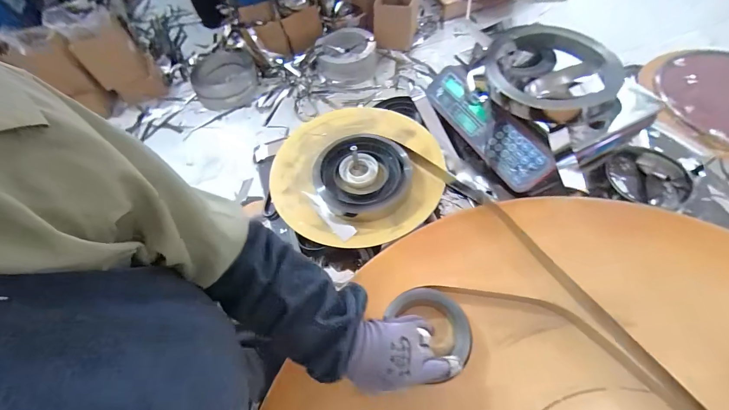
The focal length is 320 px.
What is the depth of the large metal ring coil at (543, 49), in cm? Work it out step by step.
Endpoints: (487, 52), (621, 86)
True size ≈ 25.1 cm
Apparent size = sqrt((621 - 487)^2 + (86 - 52)^2) = 138 px
Distance = focal length * true size / apparent size = 320 * 25.1 / 138 = 58.2 cm
